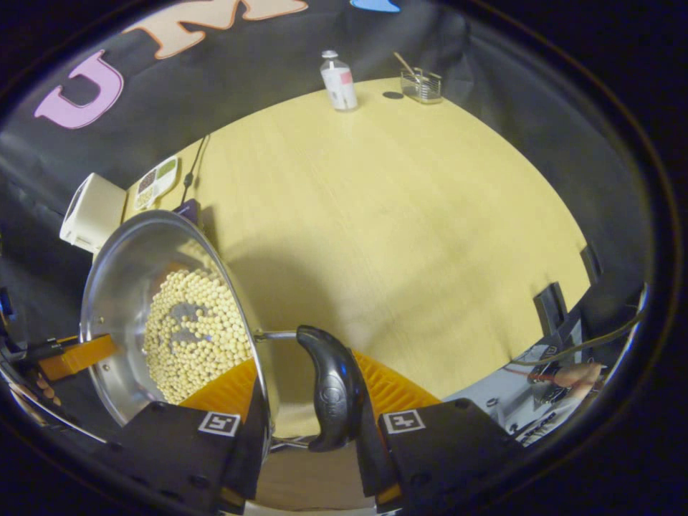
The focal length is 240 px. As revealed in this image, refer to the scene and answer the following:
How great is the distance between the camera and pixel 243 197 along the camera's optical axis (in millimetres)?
236

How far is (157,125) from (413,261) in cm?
57.5

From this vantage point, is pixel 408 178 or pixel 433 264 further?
pixel 408 178

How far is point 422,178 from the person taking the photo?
0.700 feet

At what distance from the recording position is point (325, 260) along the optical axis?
195mm

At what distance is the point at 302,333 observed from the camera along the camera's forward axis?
10.8cm

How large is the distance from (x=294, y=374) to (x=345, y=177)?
21.7 centimetres

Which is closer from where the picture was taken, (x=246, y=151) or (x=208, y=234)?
(x=208, y=234)

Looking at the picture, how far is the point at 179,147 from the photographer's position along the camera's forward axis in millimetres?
364

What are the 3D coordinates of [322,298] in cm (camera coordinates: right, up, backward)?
(-1.7, -3.7, -18.3)

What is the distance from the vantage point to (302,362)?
0.544ft

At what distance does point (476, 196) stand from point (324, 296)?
0.187m

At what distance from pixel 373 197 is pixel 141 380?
1.221 feet

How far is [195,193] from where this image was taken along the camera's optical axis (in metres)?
0.257

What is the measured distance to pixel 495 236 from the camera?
18.1 cm

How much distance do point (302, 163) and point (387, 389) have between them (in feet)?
0.840

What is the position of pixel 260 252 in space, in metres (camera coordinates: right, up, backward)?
(-0.078, 0.006, -0.207)

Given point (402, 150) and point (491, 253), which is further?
point (402, 150)

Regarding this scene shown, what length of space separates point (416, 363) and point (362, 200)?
6.62 inches

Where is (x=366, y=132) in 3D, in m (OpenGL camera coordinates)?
(0.035, 0.178, -0.250)

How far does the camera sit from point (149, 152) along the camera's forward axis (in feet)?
1.090
